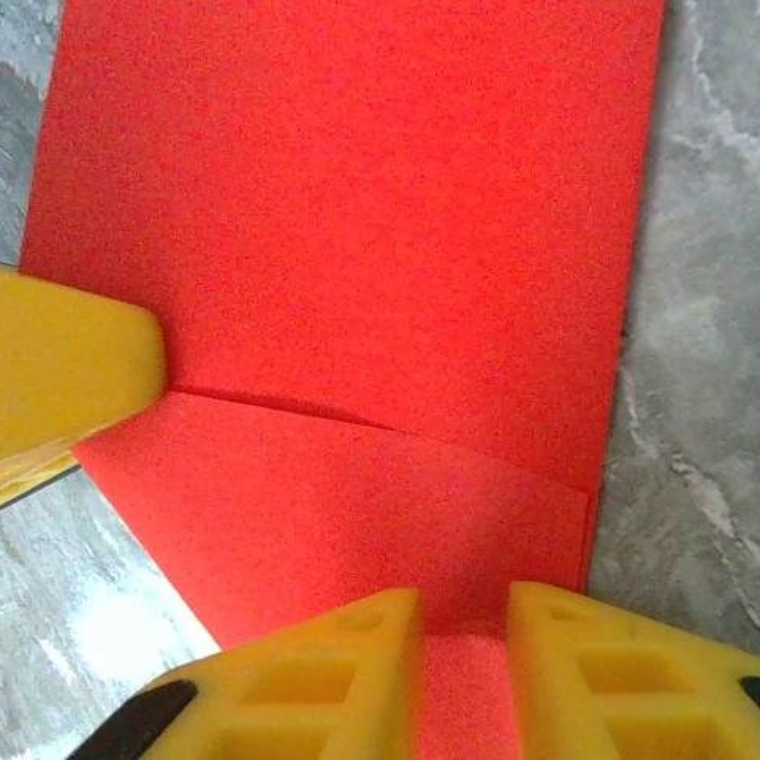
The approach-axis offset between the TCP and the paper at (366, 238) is 22 mm.
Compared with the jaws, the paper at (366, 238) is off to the left.
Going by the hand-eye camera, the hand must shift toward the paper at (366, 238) up.
